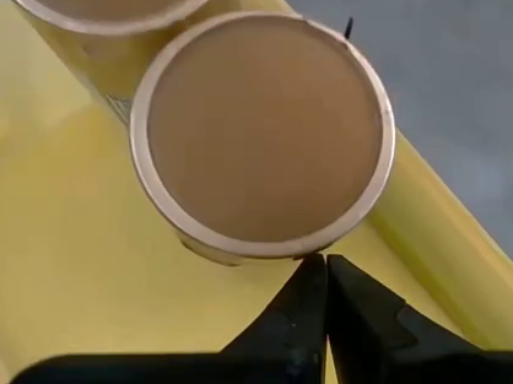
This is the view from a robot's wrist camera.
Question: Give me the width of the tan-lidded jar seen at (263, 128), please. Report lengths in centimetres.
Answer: Approx. 6.0 cm.

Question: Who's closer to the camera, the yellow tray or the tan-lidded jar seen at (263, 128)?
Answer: The tan-lidded jar.

